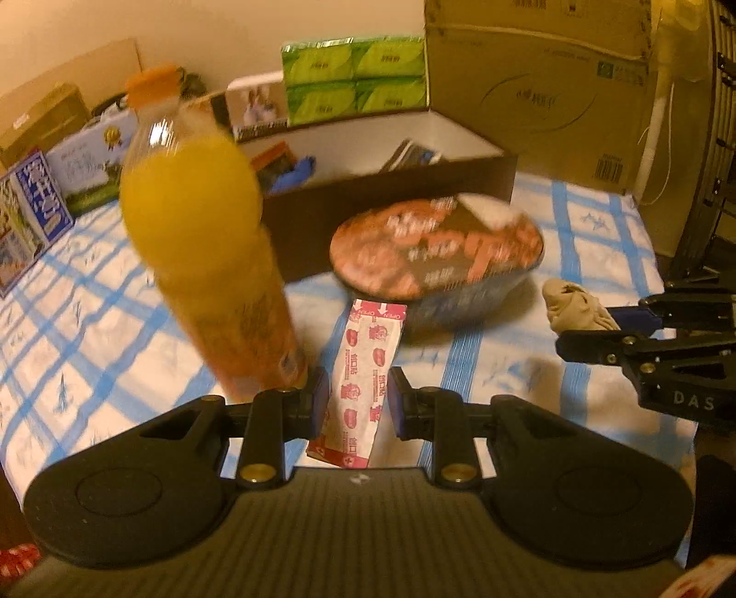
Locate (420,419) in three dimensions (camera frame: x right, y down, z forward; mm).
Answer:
(18, 39, 98)

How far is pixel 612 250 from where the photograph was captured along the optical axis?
1.306ft

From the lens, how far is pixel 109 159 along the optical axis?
0.605 m

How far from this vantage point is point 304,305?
1.219ft

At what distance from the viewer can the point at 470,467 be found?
2.43 inches

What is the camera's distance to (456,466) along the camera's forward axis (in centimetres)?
6.3

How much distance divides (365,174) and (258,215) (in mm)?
162

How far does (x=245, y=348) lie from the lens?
0.223m

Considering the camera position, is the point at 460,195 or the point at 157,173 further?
the point at 460,195

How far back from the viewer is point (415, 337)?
0.324 meters

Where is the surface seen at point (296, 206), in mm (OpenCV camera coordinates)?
(-62, -84, 331)

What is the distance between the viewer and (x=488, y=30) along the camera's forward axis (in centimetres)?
40.9

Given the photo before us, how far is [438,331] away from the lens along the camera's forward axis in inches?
12.74

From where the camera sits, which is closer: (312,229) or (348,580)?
(348,580)

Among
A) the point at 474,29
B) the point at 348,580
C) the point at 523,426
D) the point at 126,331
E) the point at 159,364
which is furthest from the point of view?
the point at 474,29

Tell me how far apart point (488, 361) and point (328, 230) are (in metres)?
0.209

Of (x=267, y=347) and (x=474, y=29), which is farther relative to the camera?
(x=474, y=29)

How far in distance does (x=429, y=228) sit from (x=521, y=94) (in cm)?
37.7

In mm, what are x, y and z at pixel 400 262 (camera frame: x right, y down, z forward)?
(34, -24, 281)

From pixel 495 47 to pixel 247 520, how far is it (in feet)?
2.059

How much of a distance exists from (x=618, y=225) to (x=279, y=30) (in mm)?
1258

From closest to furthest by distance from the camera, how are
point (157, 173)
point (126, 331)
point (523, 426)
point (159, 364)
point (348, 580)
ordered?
1. point (348, 580)
2. point (523, 426)
3. point (157, 173)
4. point (159, 364)
5. point (126, 331)

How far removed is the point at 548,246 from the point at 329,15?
108.6cm
